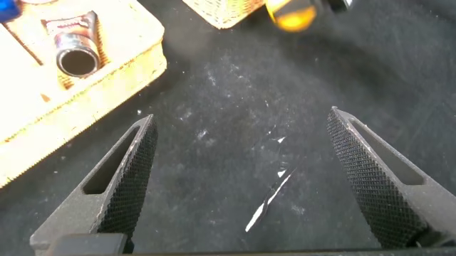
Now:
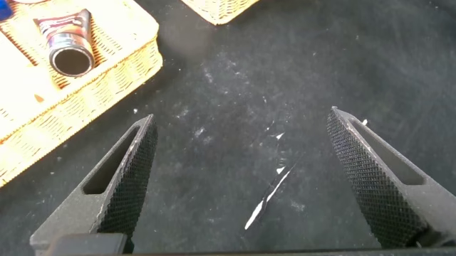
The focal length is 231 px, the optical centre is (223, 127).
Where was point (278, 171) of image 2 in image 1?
[279, 174]
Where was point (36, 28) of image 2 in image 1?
[43, 28]
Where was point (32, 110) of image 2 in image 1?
[38, 109]
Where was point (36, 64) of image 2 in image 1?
[42, 63]
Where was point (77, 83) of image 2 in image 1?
[82, 84]
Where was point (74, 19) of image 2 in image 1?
[81, 20]
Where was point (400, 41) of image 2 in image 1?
[400, 49]
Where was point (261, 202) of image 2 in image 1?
[262, 205]
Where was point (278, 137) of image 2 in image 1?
[279, 141]
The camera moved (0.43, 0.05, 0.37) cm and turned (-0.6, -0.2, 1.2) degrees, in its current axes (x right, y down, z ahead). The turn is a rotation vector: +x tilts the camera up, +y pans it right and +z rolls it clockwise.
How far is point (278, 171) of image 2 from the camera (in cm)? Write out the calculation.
Same point in image 1: (279, 174)
Lens distortion: small
With the camera's turn undone = (279, 174) rotated by (0.6, 0.2, -1.2) degrees = (281, 170)
Shift in x = 281 - 278 = 3 px, too small to triangulate
Estimated depth ~ 29.0 cm
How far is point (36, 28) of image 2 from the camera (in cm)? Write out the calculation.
Same point in image 1: (43, 28)
Lens distortion: small
With the camera's turn undone = (43, 28) rotated by (0.6, 0.2, -1.2) degrees = (41, 29)
Shift in x = 41 - 36 = 5 px, too small to triangulate
Estimated depth ~ 33.0 cm
